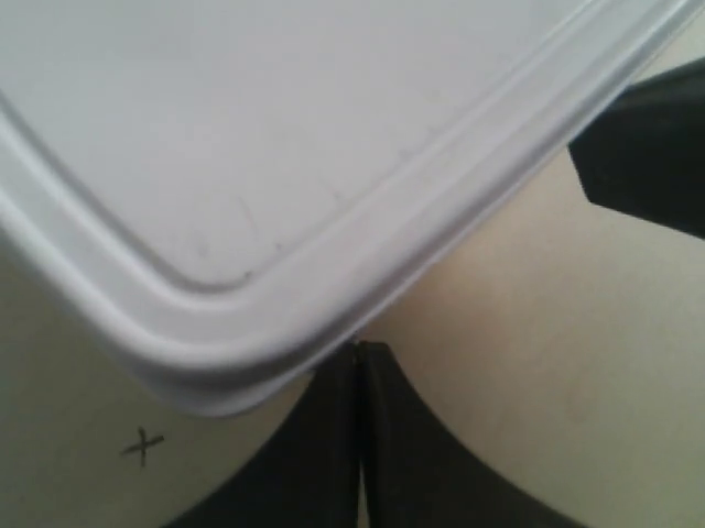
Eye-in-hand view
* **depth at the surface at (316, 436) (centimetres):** 8
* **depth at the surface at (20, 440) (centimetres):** 14
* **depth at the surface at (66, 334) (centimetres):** 15
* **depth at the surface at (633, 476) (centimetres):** 14
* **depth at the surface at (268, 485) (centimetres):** 7
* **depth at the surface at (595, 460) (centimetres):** 14
